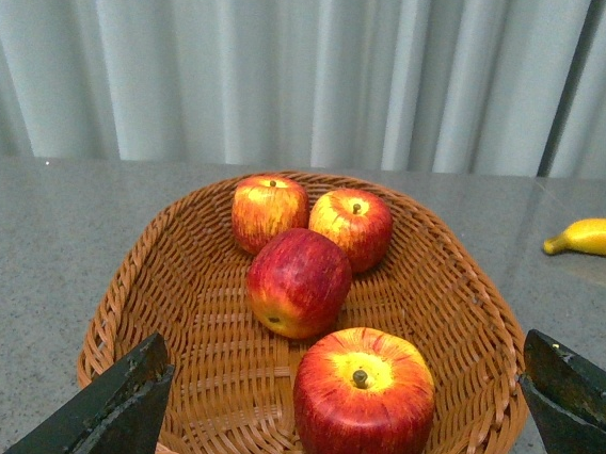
From the tips of the fingers, how far forward along the approach axis is the banana seen at (x=604, y=237) in m? Format: JSON Answer: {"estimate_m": 0.300}
Fingertips to the brown wicker basket seen at (x=229, y=443): how far in m? Format: JSON Answer: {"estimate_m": 0.158}
How should I move, left or right, to get my gripper in line with the banana seen at (x=604, y=237)? Format: JSON Answer: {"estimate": "right"}
